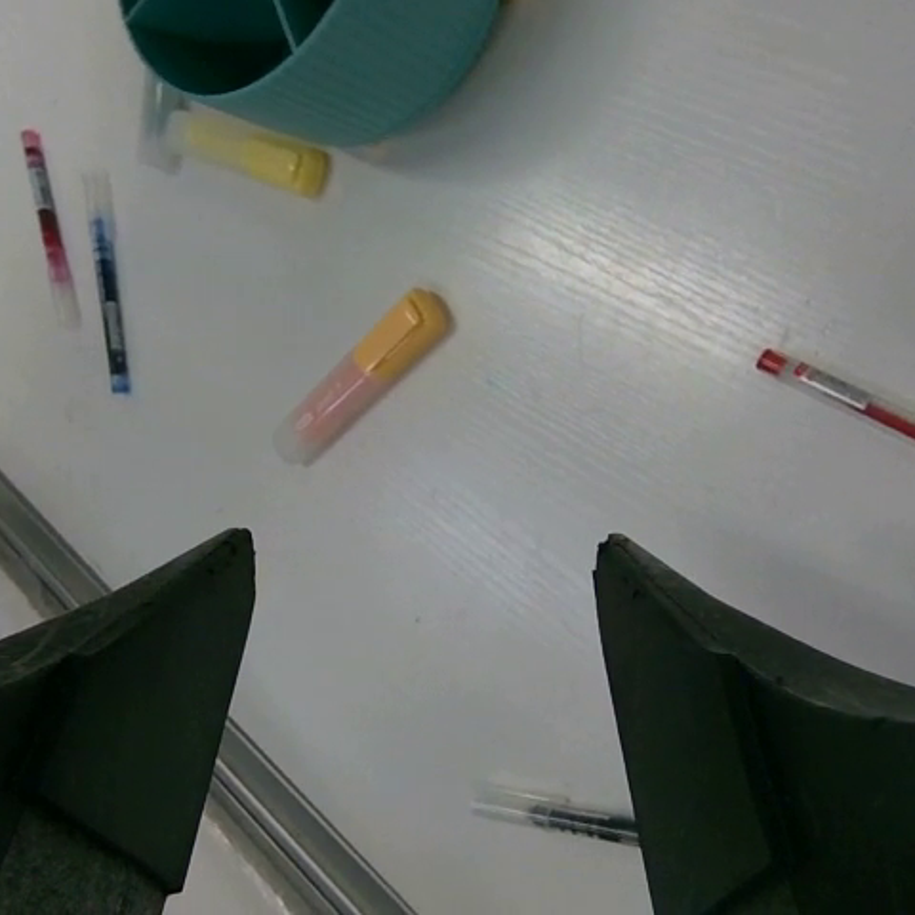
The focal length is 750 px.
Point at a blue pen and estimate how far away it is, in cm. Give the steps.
Position in the image: (98, 191)
Opposite edges: (95, 173), (120, 392)
Apparent size = sqrt((120 - 95)**2 + (392 - 173)**2) = 220 px
Physical size ~ 14.4 cm
Distance = focal length * physical size / apparent size = 750 * 14.4 / 220 = 49.1 cm
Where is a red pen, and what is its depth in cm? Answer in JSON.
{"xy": [830, 389], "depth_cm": 25.0}
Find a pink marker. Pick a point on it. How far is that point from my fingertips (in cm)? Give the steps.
Where the fingertips would meet: pixel (421, 548), depth ~ 14.9 cm
Pink marker: pixel (39, 176), depth ~ 51.0 cm
Forward = object depth - fingertip depth = 51.0 - 14.9 = 36.1 cm
Right of the fingertips ~ -27.8 cm
Down from the fingertips ~ -20.9 cm
Straight-line distance = sqrt(forward**2 + right**2 + down**2) = sqrt(36.1**2 + (-27.8)**2 + (-20.9)**2) = 50.1 cm
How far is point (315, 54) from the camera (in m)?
0.25
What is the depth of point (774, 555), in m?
0.27
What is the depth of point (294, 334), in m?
0.39
